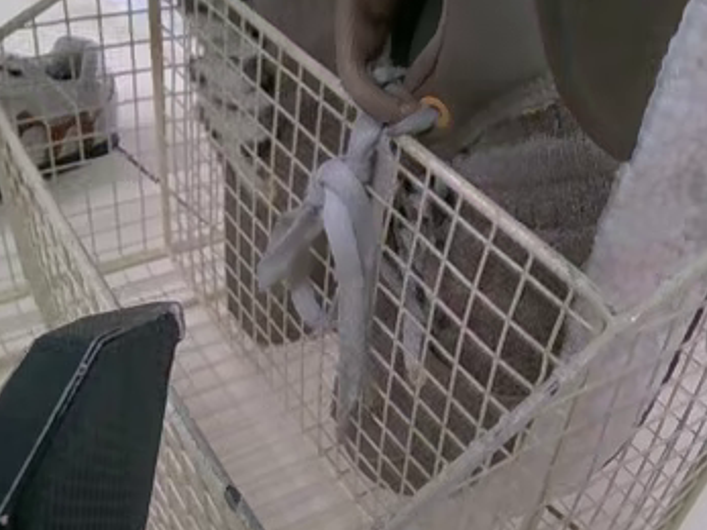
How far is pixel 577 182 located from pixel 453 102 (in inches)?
1.37

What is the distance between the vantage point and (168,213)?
40.7 cm

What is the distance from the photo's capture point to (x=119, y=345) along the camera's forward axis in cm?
8.2

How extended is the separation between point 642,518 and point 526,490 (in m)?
0.099

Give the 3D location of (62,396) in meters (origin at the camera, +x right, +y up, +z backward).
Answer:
(-0.025, -0.012, -0.070)

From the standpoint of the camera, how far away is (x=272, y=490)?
31.5 centimetres

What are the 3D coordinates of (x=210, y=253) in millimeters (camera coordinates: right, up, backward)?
(-73, 5, -415)

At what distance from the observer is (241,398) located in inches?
13.95

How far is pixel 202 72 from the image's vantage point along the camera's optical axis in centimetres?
29.6

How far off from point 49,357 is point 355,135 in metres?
0.147

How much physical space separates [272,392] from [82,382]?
29.0cm

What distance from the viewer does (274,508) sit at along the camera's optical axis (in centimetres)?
30.7

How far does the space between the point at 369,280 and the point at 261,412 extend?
144mm

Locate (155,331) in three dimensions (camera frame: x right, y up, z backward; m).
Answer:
(-0.023, -0.008, -0.094)

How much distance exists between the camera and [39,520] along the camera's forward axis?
0.062 m

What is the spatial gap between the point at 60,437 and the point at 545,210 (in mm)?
146

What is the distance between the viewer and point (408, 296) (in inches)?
9.00

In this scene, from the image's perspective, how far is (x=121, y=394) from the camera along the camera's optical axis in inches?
3.17
